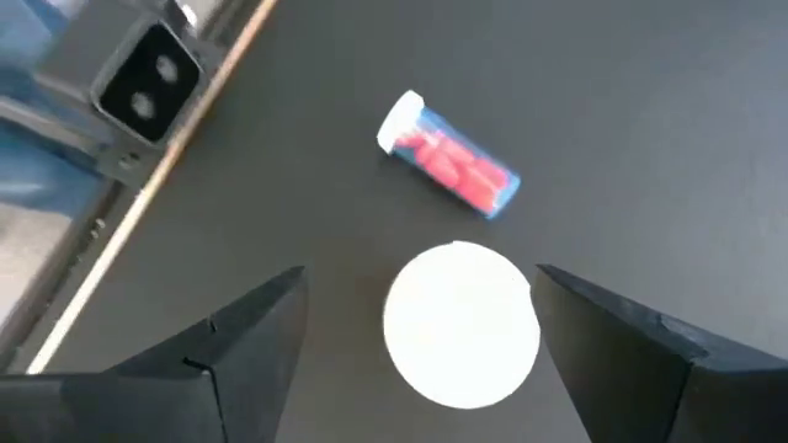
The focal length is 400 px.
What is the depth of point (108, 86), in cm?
14.6
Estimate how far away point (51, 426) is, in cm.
3.4
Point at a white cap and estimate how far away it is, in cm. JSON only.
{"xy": [400, 121], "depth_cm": 17.8}
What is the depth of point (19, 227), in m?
0.18
